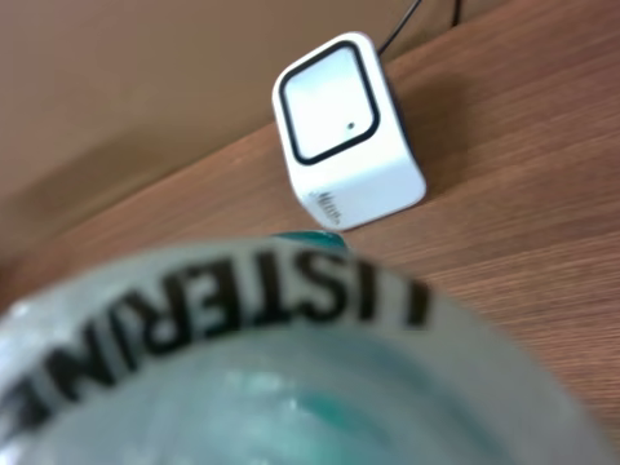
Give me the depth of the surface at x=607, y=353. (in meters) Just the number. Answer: 0.217
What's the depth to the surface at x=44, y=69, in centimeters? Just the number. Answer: 42.2
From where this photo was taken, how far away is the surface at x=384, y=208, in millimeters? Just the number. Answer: 323
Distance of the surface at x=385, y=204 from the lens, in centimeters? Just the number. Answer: 32.1
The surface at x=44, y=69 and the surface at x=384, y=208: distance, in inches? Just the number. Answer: 14.9
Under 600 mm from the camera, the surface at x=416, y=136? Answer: yes
